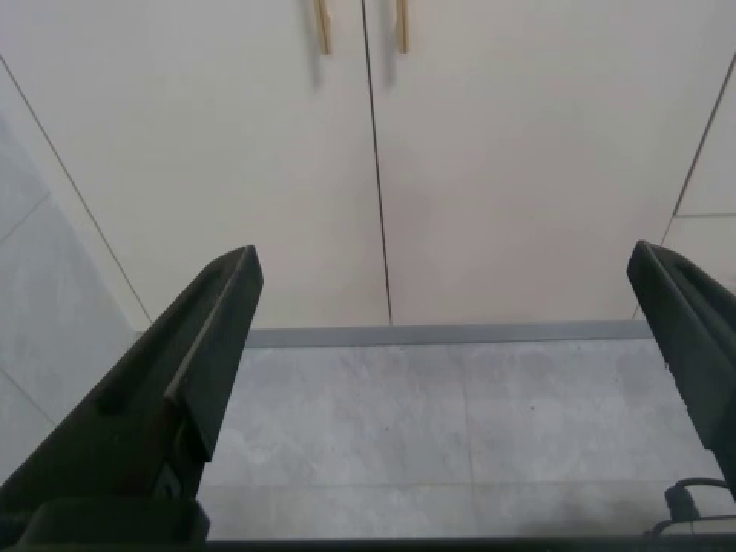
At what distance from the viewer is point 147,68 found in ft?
1.87

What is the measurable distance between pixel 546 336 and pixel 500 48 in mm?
590

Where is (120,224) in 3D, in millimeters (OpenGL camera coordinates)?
(-347, 72, -727)

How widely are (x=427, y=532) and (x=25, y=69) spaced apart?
2.585 feet

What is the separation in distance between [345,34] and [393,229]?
0.906ft

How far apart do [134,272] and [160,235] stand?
9.5 cm

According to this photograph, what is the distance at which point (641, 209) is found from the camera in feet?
2.23

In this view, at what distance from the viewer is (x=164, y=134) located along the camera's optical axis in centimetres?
62.6

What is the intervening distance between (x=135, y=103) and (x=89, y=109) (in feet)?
0.19

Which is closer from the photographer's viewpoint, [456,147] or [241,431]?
[456,147]

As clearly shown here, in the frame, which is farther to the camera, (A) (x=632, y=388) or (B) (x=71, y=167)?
(A) (x=632, y=388)

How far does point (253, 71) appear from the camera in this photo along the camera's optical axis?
0.57 metres

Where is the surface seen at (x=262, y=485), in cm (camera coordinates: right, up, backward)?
(-16.9, -34.0, -81.3)

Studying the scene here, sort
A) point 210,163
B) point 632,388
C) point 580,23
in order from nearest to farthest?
point 580,23, point 210,163, point 632,388

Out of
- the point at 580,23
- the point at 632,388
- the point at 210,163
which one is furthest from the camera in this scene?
the point at 632,388

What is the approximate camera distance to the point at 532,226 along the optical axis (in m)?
0.71

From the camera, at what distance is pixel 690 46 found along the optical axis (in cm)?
52.2

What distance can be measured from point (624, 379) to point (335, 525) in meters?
0.57

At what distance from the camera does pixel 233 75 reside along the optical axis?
0.57 meters

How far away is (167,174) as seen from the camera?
66.7 cm

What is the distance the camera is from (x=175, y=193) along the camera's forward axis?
0.69m

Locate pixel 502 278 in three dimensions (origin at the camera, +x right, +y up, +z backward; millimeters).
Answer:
(219, -4, -788)

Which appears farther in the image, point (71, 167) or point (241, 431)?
point (241, 431)
